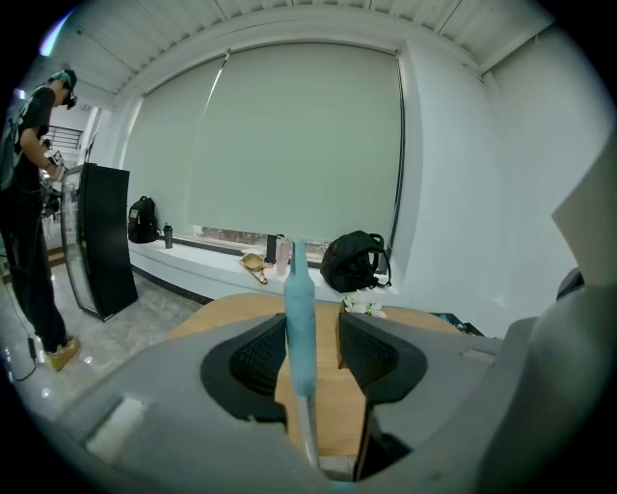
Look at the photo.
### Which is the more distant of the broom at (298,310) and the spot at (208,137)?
The spot at (208,137) sits farther back.

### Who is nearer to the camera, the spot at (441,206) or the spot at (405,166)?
It looks like the spot at (441,206) is nearer.

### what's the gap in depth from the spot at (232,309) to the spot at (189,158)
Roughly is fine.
51 cm, approximately.

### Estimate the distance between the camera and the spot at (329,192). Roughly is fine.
It's 97 cm away.

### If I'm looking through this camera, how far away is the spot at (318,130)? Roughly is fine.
Estimated at 88 cm.

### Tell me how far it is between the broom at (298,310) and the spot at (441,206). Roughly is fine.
That's roughly 107 cm.

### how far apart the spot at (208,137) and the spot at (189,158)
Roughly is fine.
Roughly 26 cm.

